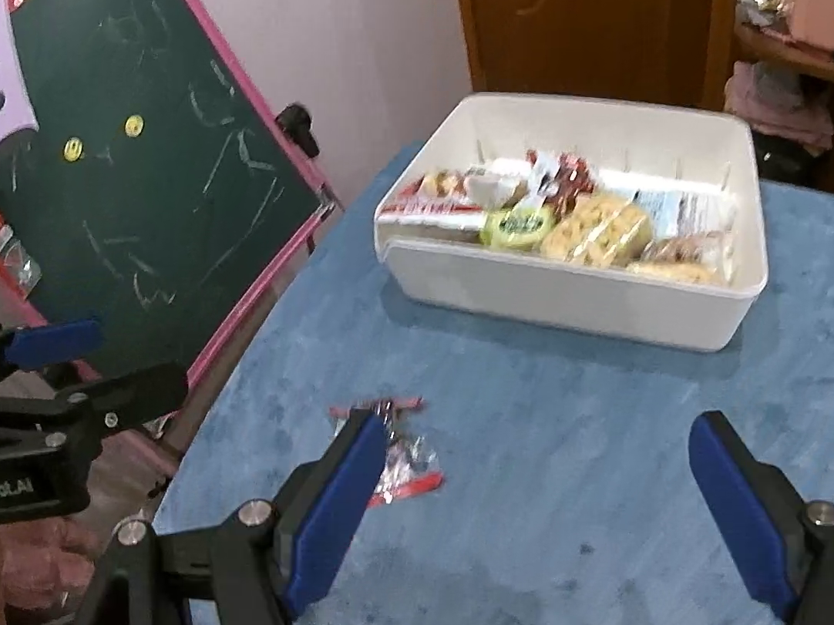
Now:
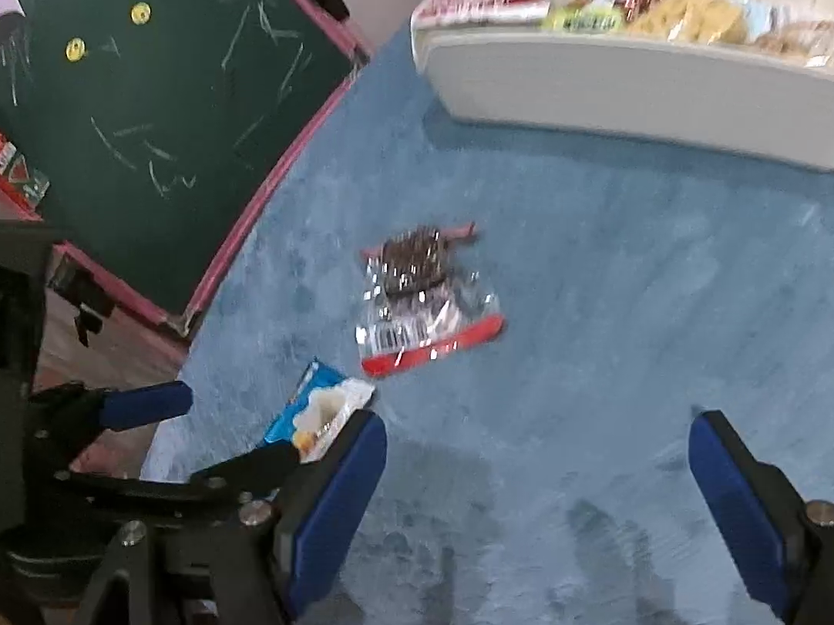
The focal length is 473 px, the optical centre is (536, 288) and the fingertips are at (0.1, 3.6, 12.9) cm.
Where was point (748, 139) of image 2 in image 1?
[642, 331]
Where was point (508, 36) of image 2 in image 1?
[451, 248]
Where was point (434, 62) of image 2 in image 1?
[392, 257]
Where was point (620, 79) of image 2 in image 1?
[538, 287]
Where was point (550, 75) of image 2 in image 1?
[483, 280]
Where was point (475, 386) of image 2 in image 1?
[420, 524]
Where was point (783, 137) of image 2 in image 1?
[671, 330]
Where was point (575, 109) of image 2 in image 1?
[504, 304]
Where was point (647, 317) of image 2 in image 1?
[551, 477]
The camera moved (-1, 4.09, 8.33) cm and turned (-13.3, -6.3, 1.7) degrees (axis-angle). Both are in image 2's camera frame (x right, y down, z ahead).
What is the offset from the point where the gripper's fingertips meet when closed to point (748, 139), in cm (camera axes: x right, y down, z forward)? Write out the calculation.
In image 1: (642, 331)
Lens distortion: too large to triangulate
Depth ≈ 26.2 cm
Right of the camera ≈ 13.1 cm
Down from the camera ≈ -9.3 cm
From the fingertips = (right, down, depth) − fingertips = (13.1, -9.3, 26.2) − (0.1, 3.6, 12.9) = (13.0, -12.9, 13.3) cm
If I closed now, would that point be between the fingertips? no
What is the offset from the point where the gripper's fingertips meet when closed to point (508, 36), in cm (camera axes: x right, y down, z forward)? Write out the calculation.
In image 1: (451, 248)
Lens distortion: too large to triangulate
Depth ≈ 24.6 cm
Right of the camera ≈ -1.6 cm
Down from the camera ≈ -14.6 cm
From the fingertips = (right, down, depth) − fingertips = (-1.6, -14.6, 24.6) − (0.1, 3.6, 12.9) = (-1.7, -18.2, 11.7) cm
If I closed now, would that point be between the fingertips? no
